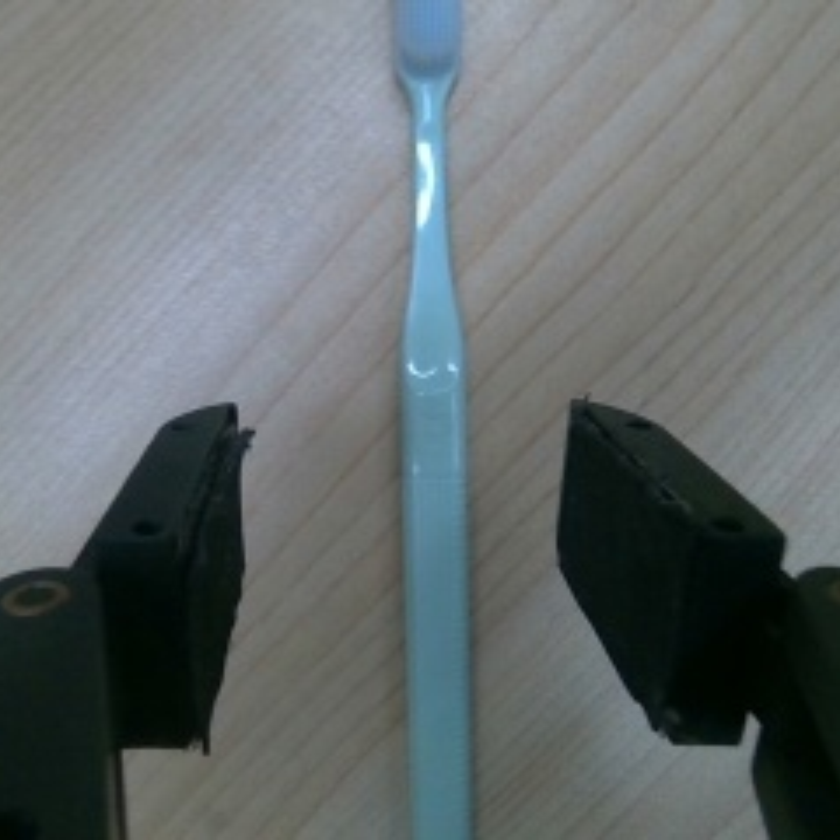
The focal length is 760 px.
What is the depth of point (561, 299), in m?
0.15
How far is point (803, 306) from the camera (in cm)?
14.7
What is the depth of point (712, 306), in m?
0.15
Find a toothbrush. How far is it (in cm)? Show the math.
Position in the image: (435, 481)
Opposite edges: (405, 420), (465, 419)
Apparent span = sqrt((465 - 405)**2 + (420 - 419)**2) = 60 px
Actual span ~ 1.2 cm
Distance = focal length * actual span / apparent span = 760 * 1.2 / 60 = 15.2 cm
